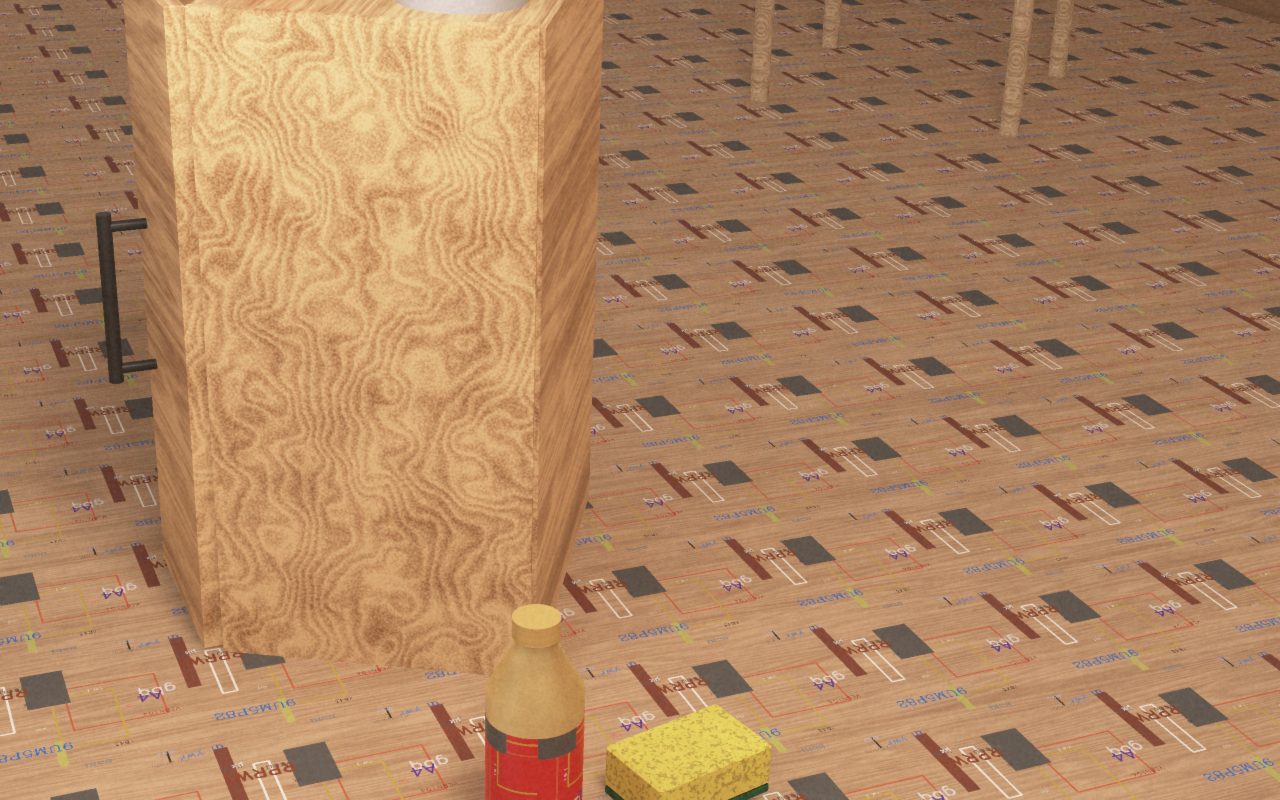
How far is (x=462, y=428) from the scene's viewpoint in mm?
1332

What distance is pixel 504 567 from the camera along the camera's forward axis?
1373 millimetres

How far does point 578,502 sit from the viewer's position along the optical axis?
1604 mm

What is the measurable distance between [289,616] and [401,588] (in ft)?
0.294

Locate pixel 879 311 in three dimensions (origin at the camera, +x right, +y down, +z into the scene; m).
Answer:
(0.263, -0.097, 2.113)

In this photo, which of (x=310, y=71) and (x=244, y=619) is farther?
(x=244, y=619)

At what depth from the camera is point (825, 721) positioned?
4.499 feet

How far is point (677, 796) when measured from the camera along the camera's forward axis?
1237mm

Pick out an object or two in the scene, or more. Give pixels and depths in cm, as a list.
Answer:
- sponge (690, 760): 125.6 cm

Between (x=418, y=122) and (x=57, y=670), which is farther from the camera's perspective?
(x=57, y=670)

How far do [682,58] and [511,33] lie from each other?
1933 mm

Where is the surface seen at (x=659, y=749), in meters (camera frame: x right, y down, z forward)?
(0.013, 0.230, 1.266)

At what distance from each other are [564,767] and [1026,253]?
130.0 centimetres

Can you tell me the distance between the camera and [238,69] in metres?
1.245

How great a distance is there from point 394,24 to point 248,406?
0.296m

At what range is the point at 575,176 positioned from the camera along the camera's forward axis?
141.8 centimetres

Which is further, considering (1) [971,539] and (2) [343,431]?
(1) [971,539]

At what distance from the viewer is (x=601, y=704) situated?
1.381 meters
